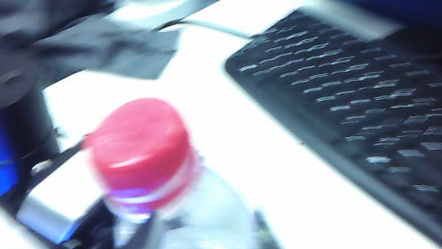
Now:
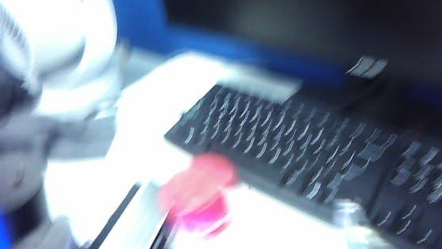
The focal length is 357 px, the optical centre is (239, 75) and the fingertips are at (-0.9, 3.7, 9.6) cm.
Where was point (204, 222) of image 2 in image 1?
[132, 188]
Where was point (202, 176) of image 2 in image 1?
[150, 116]
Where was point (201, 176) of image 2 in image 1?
[149, 115]
